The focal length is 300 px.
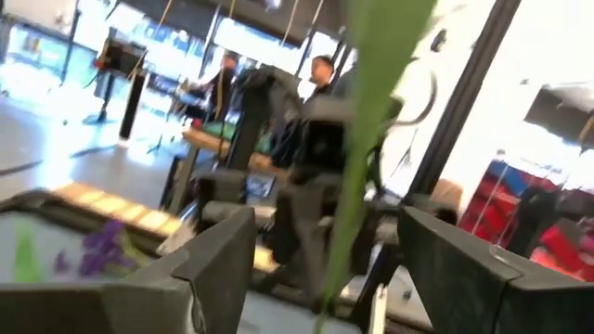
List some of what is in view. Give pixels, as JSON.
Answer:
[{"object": "stem", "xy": [367, 139]}]

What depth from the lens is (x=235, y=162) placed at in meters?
0.59

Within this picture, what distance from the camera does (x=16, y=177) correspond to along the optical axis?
2226 millimetres

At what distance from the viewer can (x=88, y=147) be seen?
3.28 meters

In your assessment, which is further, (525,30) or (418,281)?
(525,30)

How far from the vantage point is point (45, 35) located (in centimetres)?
403.2

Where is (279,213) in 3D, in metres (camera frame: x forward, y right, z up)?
(0.205, -0.014, -0.030)

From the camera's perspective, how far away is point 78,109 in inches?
165.08

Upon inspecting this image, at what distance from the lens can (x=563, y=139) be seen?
3967mm

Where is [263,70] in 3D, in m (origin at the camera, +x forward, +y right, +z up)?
(0.530, -0.065, 0.175)

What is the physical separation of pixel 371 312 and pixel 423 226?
2.030 feet

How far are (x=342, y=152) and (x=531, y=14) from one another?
448.9 cm

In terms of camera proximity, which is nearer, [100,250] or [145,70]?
[100,250]

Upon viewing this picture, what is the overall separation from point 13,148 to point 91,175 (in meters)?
0.67

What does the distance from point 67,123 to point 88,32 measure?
140.9cm

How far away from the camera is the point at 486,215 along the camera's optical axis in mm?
4477

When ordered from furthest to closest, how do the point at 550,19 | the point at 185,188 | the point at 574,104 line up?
the point at 574,104 > the point at 550,19 > the point at 185,188

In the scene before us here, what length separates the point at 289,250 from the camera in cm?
20.2
